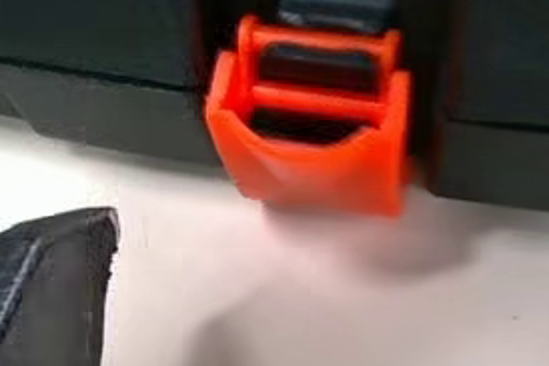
Operator: i need the depth for the small orange plastic latch @ (353, 175)
In centimetres, please. Just the number.
Robot: 10.8
Operator: How wide is the small orange plastic latch @ (353, 175) from the gripper's point of view? In centimetres, please. Just the number.
Robot: 2.7
